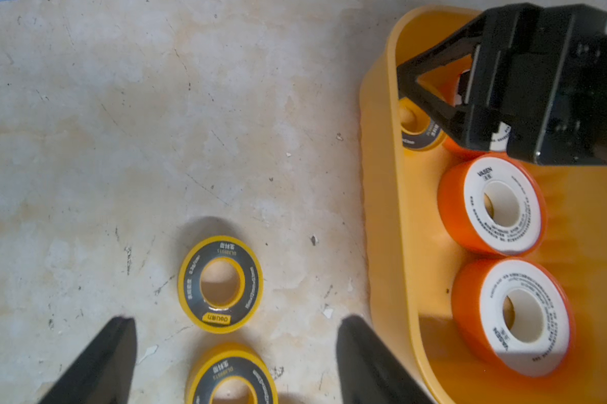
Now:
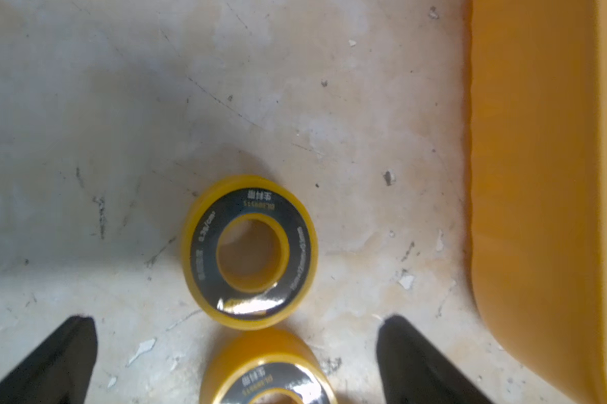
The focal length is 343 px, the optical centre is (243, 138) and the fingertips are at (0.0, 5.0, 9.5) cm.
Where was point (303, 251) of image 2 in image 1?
[254, 283]
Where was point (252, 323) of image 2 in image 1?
[221, 329]
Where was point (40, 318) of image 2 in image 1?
[84, 327]
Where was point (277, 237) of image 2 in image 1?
[238, 273]
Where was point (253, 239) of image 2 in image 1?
[223, 274]
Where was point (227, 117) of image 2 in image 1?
[210, 199]
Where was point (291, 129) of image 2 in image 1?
[249, 207]
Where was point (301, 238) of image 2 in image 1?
[252, 274]
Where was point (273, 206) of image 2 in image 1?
[235, 253]
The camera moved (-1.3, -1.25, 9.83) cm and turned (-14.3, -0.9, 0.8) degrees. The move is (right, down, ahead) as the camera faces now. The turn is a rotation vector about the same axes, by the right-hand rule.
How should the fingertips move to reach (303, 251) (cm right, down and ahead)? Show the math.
In image 1: (254, 283)
Lens distortion: small, but non-square pixels can throw off triangulation
Depth by eye ~ 13.6 cm
Right of the camera ~ 2.4 cm
Down from the camera ~ 4.2 cm
From the fingertips = (right, down, depth) - fingertips = (2.4, 4.2, 13.6) - (0.0, 5.0, 9.5) = (2.4, -0.8, 4.1) cm
Between the fingers? no
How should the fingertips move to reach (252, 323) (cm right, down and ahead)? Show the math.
In image 1: (221, 329)
Lens distortion: small
Without the rotation = (221, 329) rotated by (14.3, 0.9, -0.8) degrees = (230, 229)
Parallax in y = 229 - 323 = -94 px
Pixels from centre = 229 - 138 = 91 px
Depth = (focal length * move down - pixels from centre * move ahead) / parallax = (343 * (-1.25) - 91 * 9.83) / (-94) = (-428.75 - 894.53) / (-94) = -1323.28 / (-94) = 14.1 cm
Right of the camera ~ 0.4 cm
Down from the camera ~ 7.2 cm
From the fingertips = (right, down, depth) - fingertips = (0.4, 7.2, 14.1) - (0.0, 5.0, 9.5) = (0.4, 2.2, 4.6) cm
Between the fingers? no
